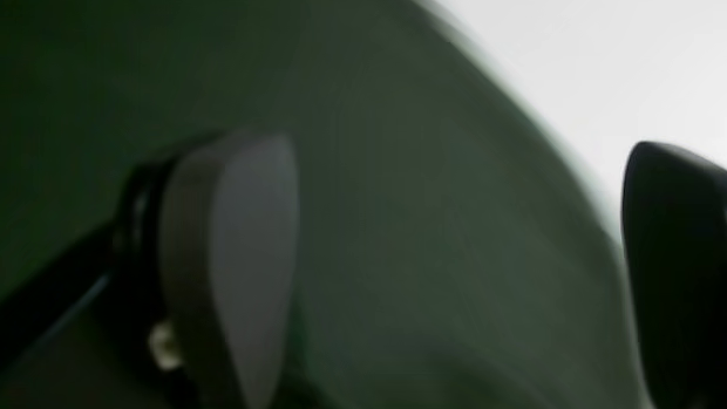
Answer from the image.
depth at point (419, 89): 31.0 cm
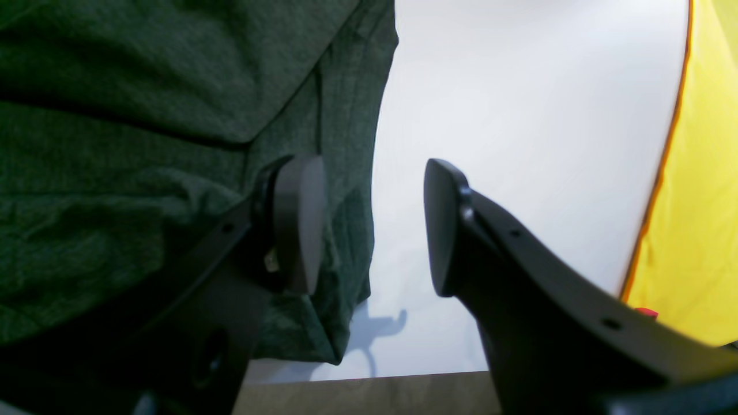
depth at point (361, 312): 19.7 cm
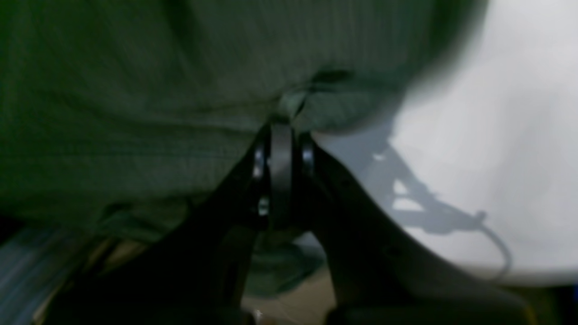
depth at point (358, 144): 14.2 cm
